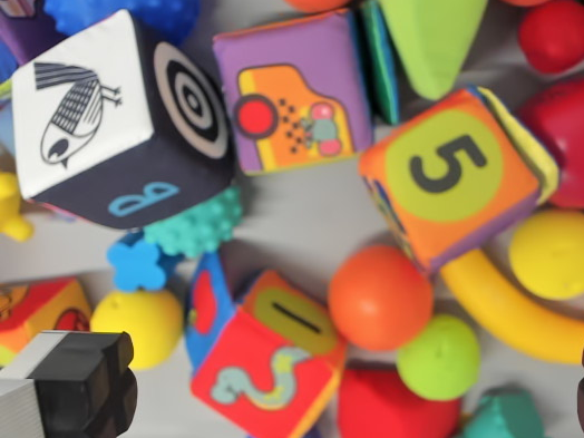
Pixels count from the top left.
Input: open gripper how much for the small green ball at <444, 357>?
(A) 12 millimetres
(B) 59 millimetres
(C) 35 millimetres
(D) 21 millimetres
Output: B
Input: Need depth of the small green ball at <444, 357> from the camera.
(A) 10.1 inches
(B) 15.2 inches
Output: B
